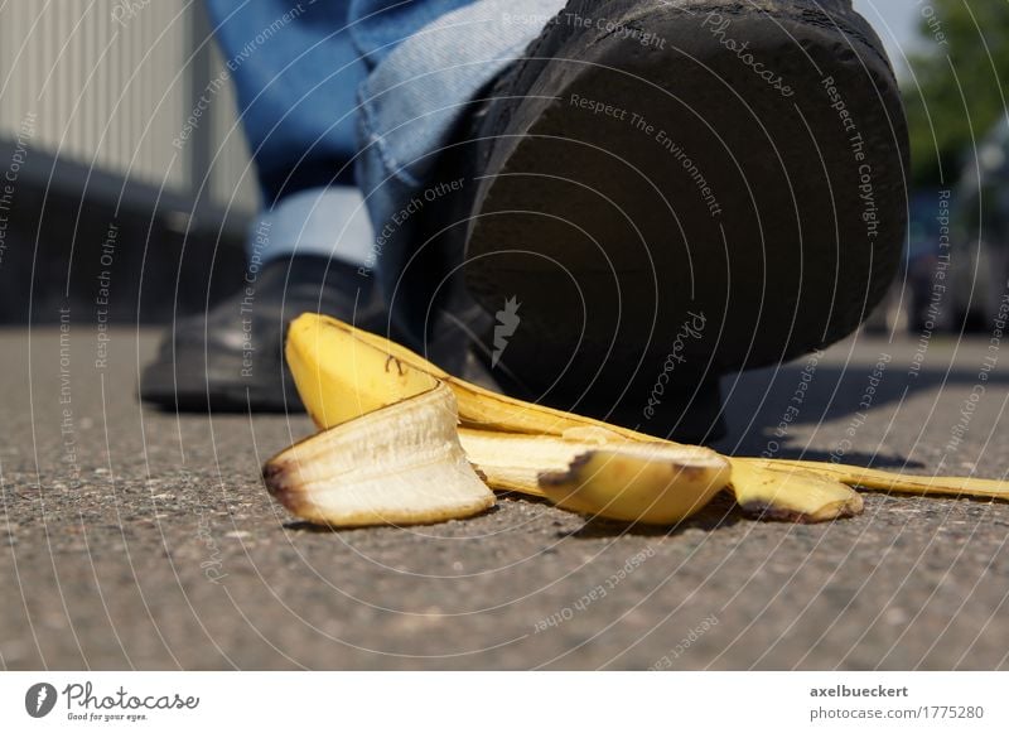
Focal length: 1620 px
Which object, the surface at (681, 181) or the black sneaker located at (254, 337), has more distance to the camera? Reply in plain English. Of the two, the surface at (681, 181) and the black sneaker located at (254, 337), the farther is the black sneaker located at (254, 337).
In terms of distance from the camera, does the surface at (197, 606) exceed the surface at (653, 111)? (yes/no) no
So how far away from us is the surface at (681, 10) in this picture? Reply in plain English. In camera coordinates, the surface at (681, 10) has a depth of 61.0 cm.
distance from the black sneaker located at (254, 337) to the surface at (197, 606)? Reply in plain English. The distance separating the black sneaker located at (254, 337) and the surface at (197, 606) is roughly 44.4 cm.
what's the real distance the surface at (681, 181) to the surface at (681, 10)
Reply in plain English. Between the surface at (681, 181) and the surface at (681, 10), the distance is 7.0 cm.
